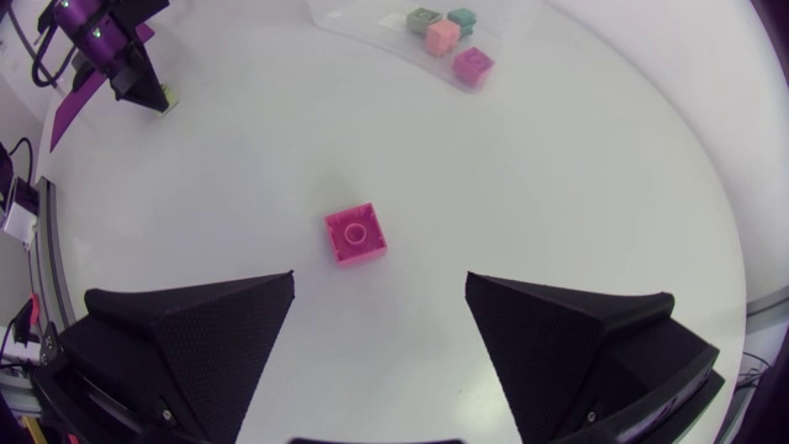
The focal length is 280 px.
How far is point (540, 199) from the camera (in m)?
0.208
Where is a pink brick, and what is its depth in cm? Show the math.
Position in the image: (351, 223)
Edge pixels: (330, 243), (379, 228)
Size in pixels = √((379 - 330)² + (243 - 228)²) = 51 px
Actual size ≈ 3.2 cm
Distance = focal length · actual size / size in pixels = 280 · 3.2 / 51 = 17.6 cm
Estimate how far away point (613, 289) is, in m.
0.177
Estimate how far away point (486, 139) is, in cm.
22.8
